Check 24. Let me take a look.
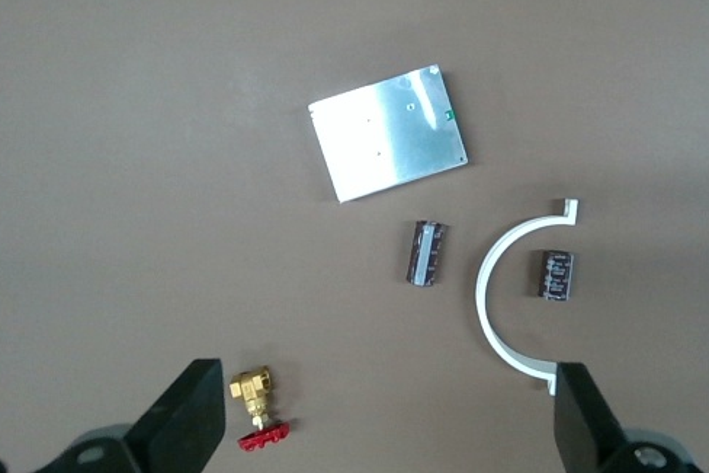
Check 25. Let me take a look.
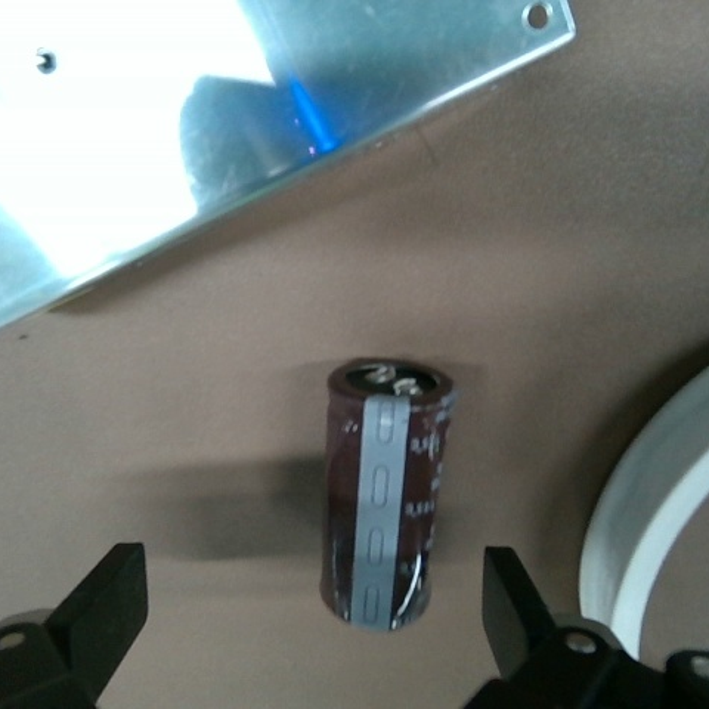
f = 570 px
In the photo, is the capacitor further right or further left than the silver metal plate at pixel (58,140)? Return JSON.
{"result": "right"}

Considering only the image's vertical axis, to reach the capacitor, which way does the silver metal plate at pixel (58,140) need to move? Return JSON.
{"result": "down"}

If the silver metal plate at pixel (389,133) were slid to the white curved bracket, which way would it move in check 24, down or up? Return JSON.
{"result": "down"}

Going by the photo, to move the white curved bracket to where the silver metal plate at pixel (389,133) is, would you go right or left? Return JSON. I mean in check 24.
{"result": "left"}

